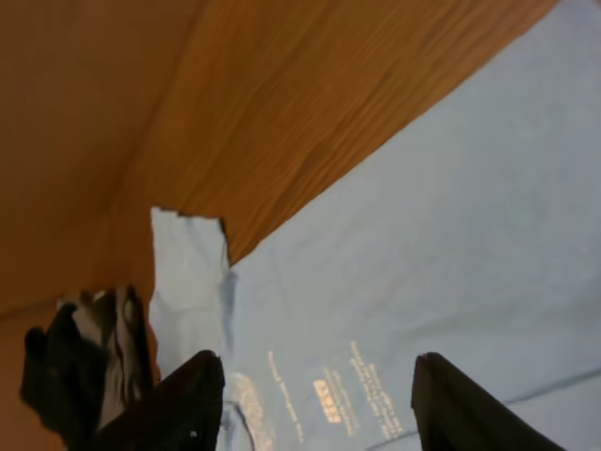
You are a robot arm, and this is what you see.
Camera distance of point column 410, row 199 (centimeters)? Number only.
30.7
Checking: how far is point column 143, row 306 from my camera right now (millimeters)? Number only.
693
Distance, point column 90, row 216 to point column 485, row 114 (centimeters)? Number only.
73.9
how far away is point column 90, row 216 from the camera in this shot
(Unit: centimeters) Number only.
78.4
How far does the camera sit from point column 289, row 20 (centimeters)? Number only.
38.4
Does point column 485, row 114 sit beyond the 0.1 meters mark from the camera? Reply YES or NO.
YES
